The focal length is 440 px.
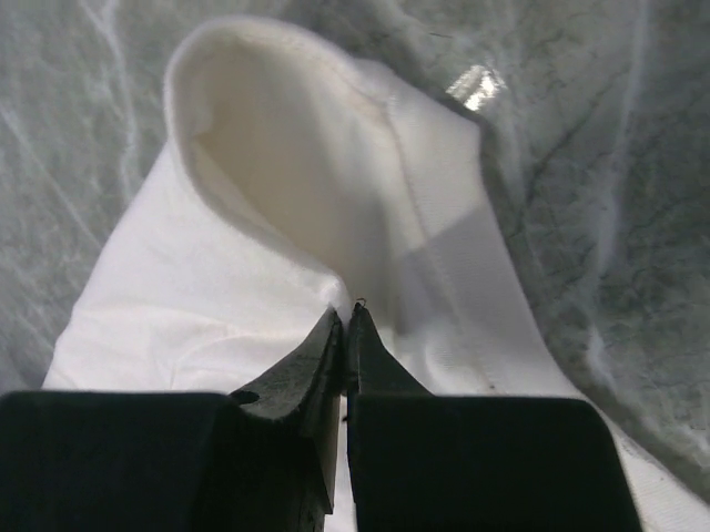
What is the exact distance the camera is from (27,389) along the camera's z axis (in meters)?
0.60

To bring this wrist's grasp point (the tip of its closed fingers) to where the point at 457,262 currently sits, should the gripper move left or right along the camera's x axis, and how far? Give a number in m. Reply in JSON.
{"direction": "right", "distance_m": 0.033}

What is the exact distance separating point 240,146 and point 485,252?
3.41 inches

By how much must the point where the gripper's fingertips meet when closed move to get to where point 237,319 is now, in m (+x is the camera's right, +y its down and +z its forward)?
(-0.051, 0.007, 0.046)

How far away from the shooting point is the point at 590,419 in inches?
1.31

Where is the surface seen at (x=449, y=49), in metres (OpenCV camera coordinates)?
(0.020, -0.050, 0.101)

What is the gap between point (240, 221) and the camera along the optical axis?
163mm

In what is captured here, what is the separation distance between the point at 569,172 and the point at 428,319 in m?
0.06

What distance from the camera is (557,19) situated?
3.44 inches

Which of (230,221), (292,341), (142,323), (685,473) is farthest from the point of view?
(142,323)

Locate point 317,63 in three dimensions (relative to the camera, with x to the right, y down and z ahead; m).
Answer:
(-0.013, -0.055, 0.118)

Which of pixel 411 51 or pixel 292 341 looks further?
pixel 292 341

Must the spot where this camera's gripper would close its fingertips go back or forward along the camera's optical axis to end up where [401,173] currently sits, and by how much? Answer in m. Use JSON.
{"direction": "back", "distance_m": 0.026}

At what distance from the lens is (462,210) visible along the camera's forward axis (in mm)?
119

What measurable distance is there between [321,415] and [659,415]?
0.12m

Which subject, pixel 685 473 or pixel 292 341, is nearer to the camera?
pixel 685 473

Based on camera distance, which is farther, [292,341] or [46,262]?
[46,262]

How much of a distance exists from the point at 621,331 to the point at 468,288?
0.136ft

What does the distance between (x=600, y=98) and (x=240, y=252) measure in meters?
0.13

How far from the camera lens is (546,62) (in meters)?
0.09

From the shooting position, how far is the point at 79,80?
180mm

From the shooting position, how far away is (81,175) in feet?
0.72

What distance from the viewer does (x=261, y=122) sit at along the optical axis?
0.14 metres

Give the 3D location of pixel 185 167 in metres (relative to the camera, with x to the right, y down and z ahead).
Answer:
(-0.063, -0.034, 0.153)

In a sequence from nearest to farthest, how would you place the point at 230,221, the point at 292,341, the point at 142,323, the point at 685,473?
the point at 685,473 → the point at 230,221 → the point at 292,341 → the point at 142,323

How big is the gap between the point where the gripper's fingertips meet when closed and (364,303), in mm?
8

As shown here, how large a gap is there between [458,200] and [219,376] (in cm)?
16.5
